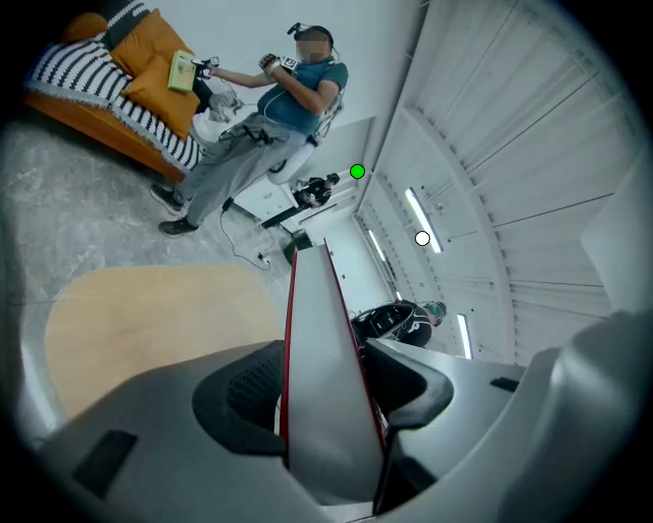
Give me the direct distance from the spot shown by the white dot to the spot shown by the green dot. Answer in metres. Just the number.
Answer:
2.30
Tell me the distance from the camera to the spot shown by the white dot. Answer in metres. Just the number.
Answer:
3.24
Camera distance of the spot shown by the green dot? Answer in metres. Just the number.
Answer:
3.49
